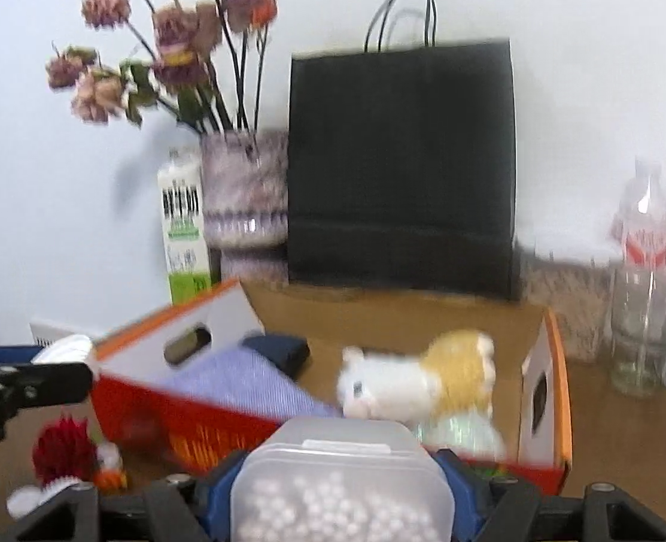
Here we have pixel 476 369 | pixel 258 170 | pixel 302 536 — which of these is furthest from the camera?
pixel 258 170

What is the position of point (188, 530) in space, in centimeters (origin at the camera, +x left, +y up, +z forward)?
(2.6, -4.5, 6.6)

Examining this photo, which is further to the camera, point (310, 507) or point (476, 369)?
point (476, 369)

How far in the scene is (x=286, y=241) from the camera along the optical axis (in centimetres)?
56.5

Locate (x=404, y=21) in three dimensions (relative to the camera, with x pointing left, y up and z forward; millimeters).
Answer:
(-87, 328, 508)

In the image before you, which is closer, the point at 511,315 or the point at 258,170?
the point at 511,315

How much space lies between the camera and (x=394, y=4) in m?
0.51

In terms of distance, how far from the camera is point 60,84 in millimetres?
527

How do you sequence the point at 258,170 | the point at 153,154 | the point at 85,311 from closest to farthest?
the point at 258,170
the point at 153,154
the point at 85,311

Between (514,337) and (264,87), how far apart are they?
48.1 cm

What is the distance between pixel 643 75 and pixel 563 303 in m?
0.31

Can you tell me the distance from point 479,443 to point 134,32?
848 millimetres

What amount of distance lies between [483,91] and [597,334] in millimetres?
268

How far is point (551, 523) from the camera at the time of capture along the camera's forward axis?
7.3 centimetres

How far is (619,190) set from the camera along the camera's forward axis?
0.45m

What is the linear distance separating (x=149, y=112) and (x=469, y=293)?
62.9cm

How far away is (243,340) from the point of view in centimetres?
42.2

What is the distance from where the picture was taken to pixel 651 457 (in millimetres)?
254

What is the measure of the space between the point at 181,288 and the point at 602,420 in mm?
567

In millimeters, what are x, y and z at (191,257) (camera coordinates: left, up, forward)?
(203, 23, 620)

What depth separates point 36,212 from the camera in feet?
3.14

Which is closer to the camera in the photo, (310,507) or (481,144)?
(310,507)

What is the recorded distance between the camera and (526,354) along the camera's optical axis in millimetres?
380
